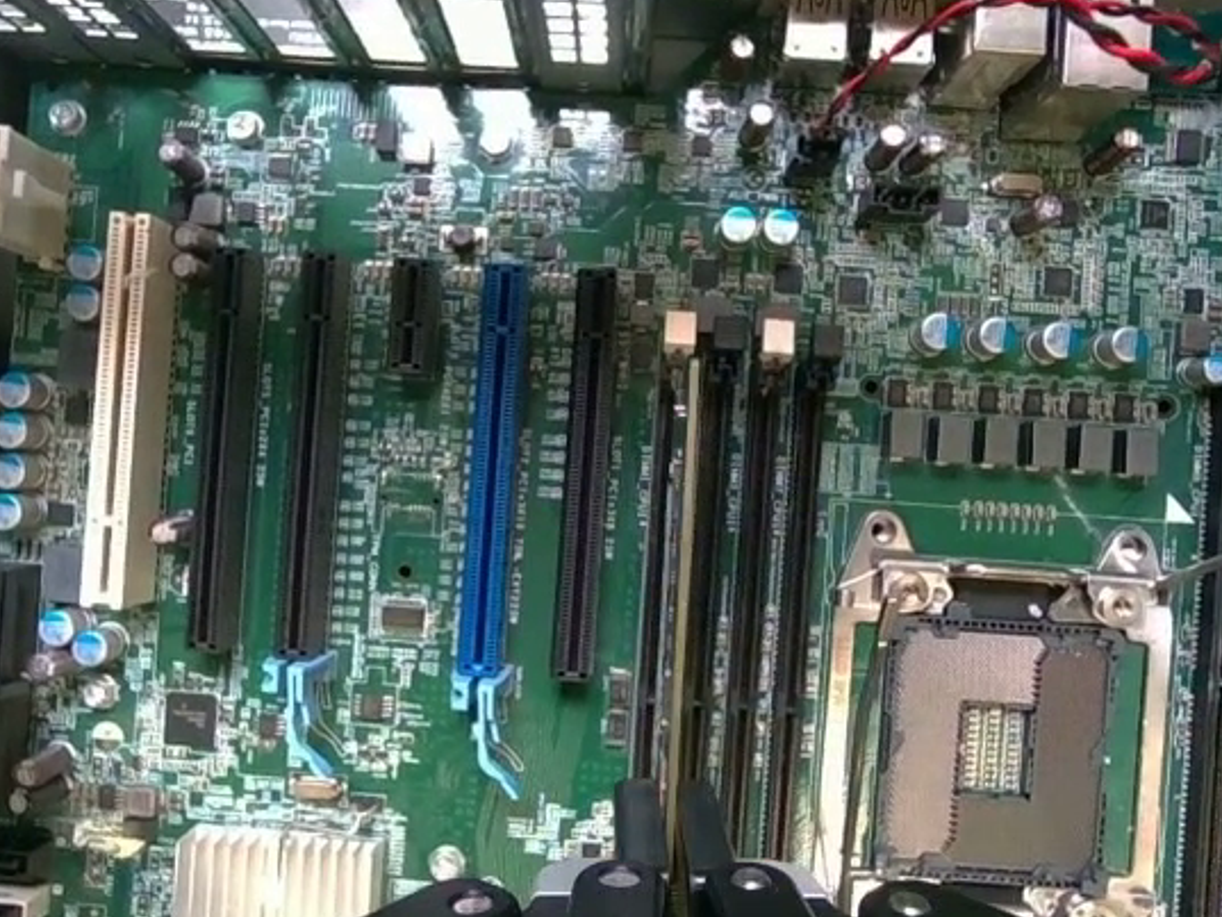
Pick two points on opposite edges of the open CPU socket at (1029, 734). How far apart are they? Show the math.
Real size ≈ 7.6 cm
Endpoints: (825, 721), (1163, 743)
Size in pixels = sqrt((1163 - 825)^2 + (743 - 721)^2) = 339 px
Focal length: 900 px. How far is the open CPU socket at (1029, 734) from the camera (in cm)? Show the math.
Depth = focal length * real size / size in pixels = 900 * 7.6 / 339 = 20.2 cm
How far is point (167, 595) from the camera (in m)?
0.206
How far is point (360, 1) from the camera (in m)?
0.176
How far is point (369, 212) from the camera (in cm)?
20.6
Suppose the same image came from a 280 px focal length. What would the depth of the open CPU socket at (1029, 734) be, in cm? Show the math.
Depth = focal length * real size / size in pixels = 280 * 7.6 / 339 = 6.3 cm
